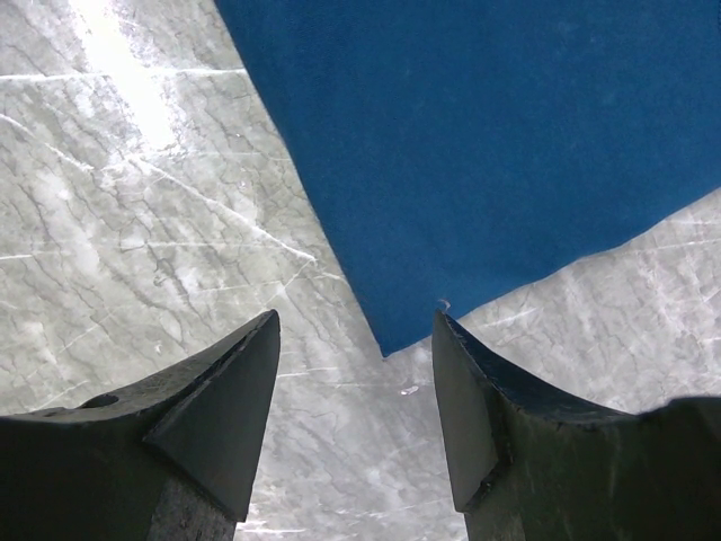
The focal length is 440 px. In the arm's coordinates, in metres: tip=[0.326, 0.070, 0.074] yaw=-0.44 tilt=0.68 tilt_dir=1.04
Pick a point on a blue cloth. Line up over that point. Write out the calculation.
Blue cloth: pixel (481, 143)
Spot straight below the gripper: (349, 280)
Gap right in the image ≈ 0.060 m
Gap up in the image ≈ 0.063 m
Image right, in the arm's axes = (cos(yaw), sin(yaw)) = (cos(-0.44), sin(-0.44)) = (0.905, -0.426)
Image up, in the arm's axes = (-sin(yaw), cos(yaw)) = (0.426, 0.905)
Move = gap right · image right + gap up · image up = 0.060 · (0.905, -0.426) + 0.063 · (0.426, 0.905) = (0.081, 0.031) m
Goal = tip + move = (0.326, 0.070) + (0.081, 0.031) = (0.407, 0.101) m
Length of the move = √(0.081² + 0.031²) = 0.087 m
Lined up before moving (within 0.02 m)? 0.087 ≥ 0.02, so no
